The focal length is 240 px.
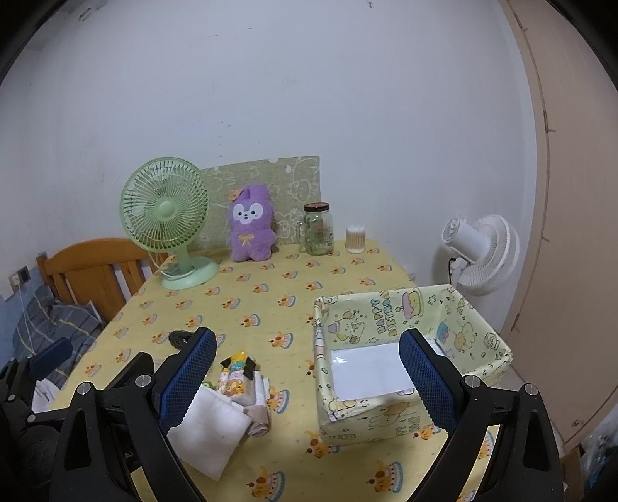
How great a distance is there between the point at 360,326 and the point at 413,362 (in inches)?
8.25

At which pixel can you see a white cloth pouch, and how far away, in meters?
(210, 429), 0.182 meters

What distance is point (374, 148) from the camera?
664 millimetres

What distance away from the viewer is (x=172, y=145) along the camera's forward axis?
1.984 feet

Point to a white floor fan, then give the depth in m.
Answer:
[482, 255], 0.613 m

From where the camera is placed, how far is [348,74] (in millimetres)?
559

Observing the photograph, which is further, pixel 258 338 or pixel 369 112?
pixel 369 112

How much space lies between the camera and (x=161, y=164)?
1.307ft

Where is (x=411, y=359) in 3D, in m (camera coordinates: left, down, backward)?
(-0.048, 0.044, -0.097)

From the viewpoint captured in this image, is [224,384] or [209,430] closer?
[209,430]

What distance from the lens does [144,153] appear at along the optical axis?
59.9 cm

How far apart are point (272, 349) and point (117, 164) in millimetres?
830

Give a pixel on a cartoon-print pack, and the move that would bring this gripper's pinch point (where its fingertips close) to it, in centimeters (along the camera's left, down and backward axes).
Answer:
(233, 377), offset (8.8, 9.6, -12.1)

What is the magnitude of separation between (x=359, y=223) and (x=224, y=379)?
2.081 feet

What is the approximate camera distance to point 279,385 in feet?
0.928

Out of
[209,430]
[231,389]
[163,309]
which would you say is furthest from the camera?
[163,309]

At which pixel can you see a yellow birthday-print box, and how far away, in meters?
[373,413], 0.158 meters

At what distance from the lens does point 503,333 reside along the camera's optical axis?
985 mm

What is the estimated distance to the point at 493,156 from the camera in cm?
66.9

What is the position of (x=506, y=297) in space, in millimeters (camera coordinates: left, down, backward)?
(-1078, 176, -940)

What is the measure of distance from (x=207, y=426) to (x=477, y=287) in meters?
0.771
